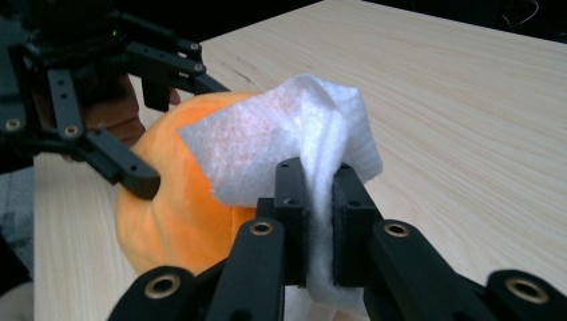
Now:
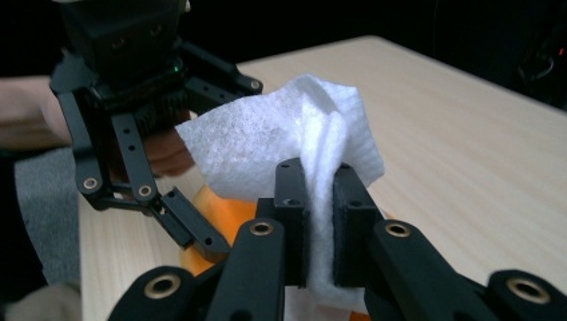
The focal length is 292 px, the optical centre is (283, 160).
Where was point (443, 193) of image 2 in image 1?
[408, 128]
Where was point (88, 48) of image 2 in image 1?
moved
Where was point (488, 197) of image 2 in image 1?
[455, 125]
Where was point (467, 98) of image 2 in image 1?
[435, 37]
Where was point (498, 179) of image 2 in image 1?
[465, 108]
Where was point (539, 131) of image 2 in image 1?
[510, 58]
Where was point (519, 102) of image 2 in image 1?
[489, 34]
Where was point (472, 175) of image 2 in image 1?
[439, 108]
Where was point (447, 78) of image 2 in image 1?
[415, 22]
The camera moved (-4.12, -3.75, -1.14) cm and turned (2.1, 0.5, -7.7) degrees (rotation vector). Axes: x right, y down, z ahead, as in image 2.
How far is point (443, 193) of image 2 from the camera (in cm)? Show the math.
Same point in image 1: (408, 128)
Lens distortion: small
Without the rotation = (408, 128) rotated by (-2.1, -0.5, 7.7) degrees = (407, 156)
Disparity in y = 156 - 193 = -37 px
Pixels from centre = 156 - 160 = -4 px
Depth = (focal length * move down - pixels from centre * move ahead) / disparity = (292 * (-3.75) - (-4) * (-1.14)) / (-37) = (-1095 - 4.56) / (-37) = -1099.56 / (-37) = 29.7 cm
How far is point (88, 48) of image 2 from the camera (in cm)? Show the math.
Same point in image 1: it moved, so can't triangulate
Estimated depth ≈ 12.9 cm
